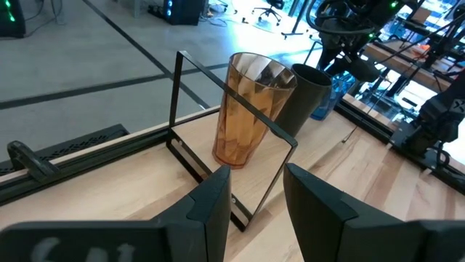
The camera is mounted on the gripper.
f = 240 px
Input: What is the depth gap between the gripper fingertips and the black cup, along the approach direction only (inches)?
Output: 12in
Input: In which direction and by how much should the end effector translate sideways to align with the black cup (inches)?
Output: right 5in
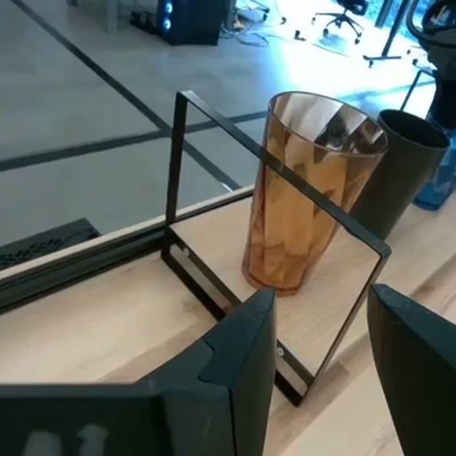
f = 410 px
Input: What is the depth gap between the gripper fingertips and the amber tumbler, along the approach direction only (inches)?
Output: 9in
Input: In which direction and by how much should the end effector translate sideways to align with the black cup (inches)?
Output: right 5in
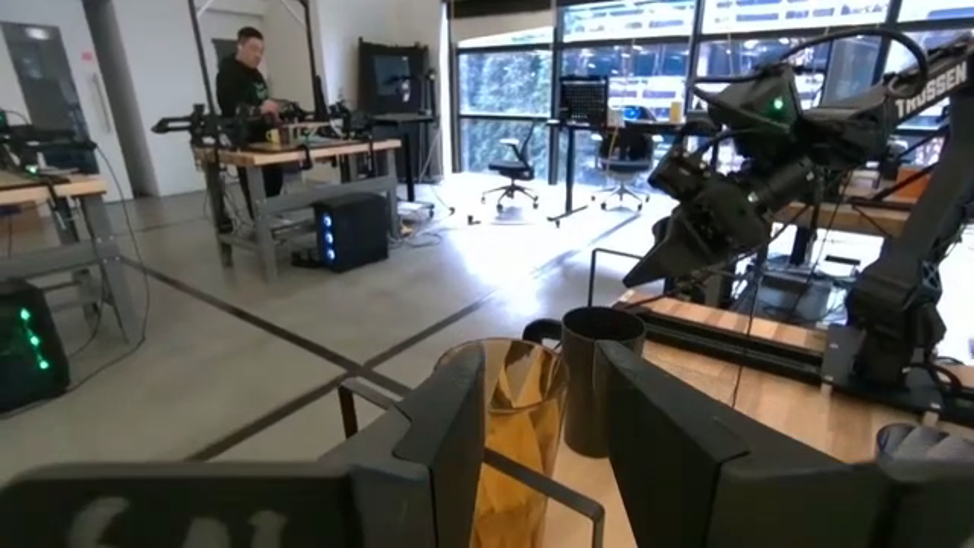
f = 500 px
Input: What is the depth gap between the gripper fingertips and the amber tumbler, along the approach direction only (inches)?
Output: 9in
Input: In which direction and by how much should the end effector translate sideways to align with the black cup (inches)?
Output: right 3in
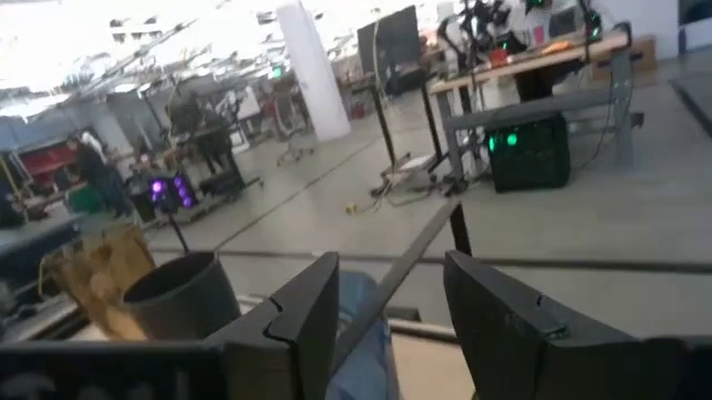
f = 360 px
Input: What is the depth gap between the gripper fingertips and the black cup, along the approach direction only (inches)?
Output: 5in
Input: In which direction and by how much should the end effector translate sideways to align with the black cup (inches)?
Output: left 6in
